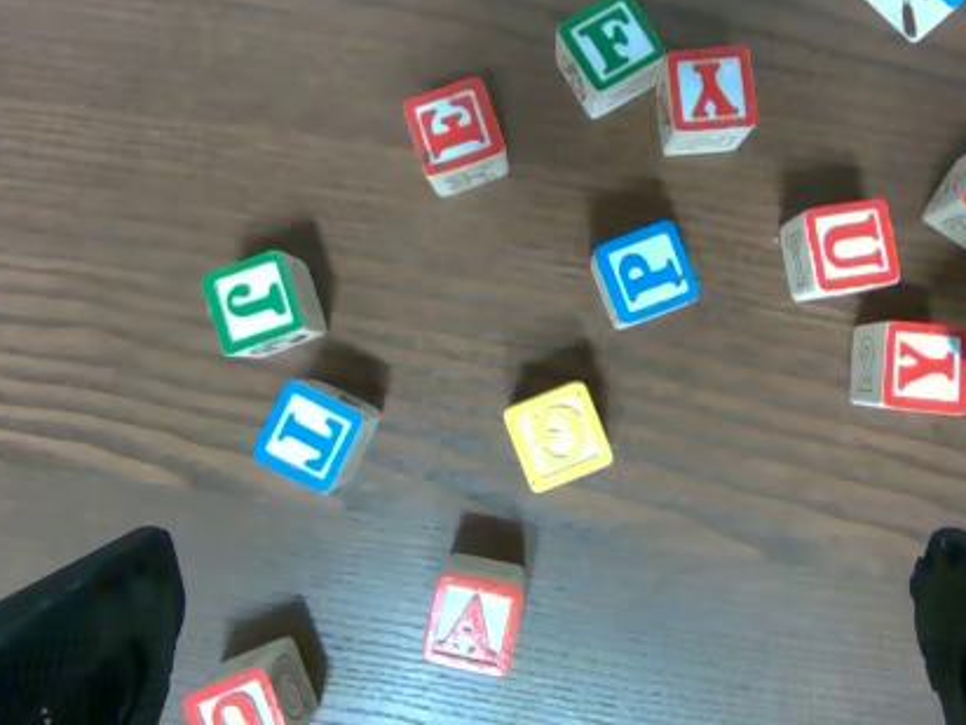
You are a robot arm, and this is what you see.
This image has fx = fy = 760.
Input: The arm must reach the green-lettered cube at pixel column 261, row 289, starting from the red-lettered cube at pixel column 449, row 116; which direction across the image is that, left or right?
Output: left
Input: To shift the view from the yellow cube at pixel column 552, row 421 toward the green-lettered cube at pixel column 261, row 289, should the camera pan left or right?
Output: left
